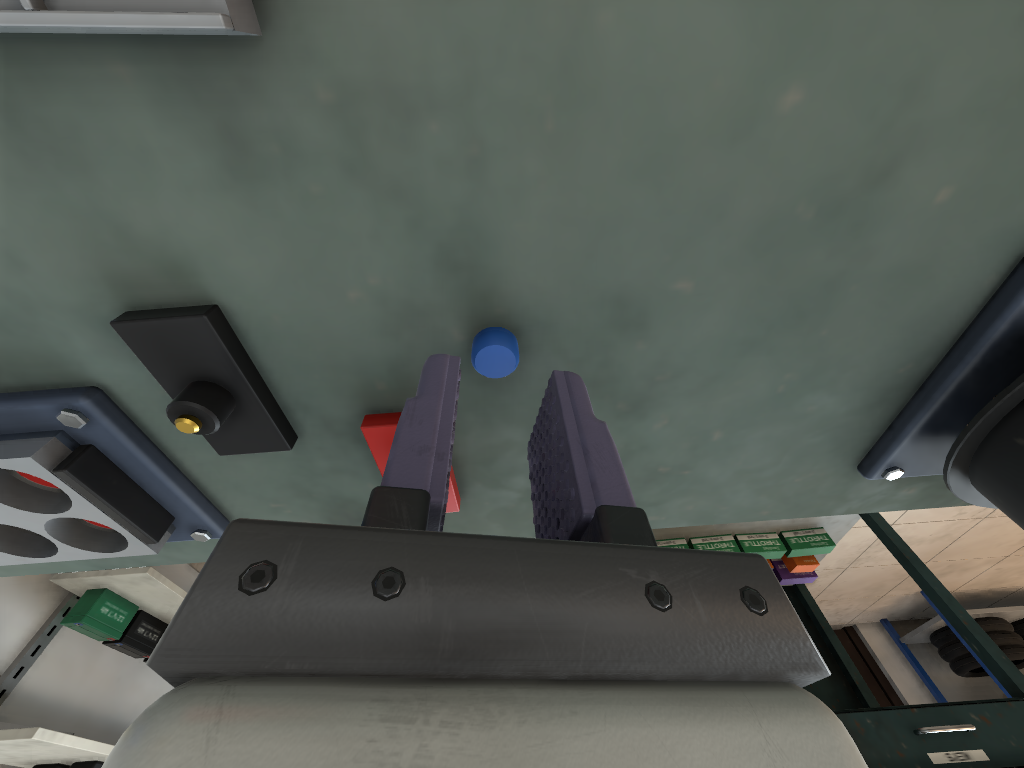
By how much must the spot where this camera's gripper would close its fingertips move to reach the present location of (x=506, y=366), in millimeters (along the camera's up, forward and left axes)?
(15, 19, -3)

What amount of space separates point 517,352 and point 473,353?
17 millimetres

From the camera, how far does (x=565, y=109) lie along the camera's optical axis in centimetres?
10.8

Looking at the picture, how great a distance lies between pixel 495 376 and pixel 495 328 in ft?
0.06

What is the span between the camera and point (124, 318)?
135mm

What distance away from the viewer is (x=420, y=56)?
10.0 cm

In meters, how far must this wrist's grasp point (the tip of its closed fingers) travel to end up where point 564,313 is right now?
0.05

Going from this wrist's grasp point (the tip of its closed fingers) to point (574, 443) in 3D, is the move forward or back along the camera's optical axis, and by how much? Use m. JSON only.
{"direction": "back", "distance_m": 0.034}

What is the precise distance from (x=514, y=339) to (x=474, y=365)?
19 mm

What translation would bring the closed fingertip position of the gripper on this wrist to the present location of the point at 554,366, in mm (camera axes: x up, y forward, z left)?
(15, 34, -23)

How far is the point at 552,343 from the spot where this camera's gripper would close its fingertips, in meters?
0.04

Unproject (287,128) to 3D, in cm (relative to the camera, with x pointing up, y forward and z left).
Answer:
(7.3, 10.8, 6.4)

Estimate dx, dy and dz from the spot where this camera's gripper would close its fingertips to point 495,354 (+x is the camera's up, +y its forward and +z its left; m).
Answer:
(0.019, 0.015, 0.001)

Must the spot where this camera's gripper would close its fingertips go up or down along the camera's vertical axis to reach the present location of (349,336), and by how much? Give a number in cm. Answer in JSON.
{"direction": "up", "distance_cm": 2.7}

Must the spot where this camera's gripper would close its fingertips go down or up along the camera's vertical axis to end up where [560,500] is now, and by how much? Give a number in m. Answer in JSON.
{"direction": "down", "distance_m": 0.022}

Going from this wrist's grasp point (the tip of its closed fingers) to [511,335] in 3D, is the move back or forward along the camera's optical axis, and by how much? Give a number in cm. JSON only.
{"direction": "forward", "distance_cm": 2.0}

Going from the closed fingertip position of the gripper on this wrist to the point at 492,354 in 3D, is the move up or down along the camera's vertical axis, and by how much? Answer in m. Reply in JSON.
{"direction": "up", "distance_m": 0.019}

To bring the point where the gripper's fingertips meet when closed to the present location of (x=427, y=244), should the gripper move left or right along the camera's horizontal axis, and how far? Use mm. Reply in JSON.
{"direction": "left", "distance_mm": 24}

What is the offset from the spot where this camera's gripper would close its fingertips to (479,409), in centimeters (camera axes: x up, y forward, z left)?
(-0.4, 4.8, 1.0)

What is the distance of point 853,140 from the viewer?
116 millimetres
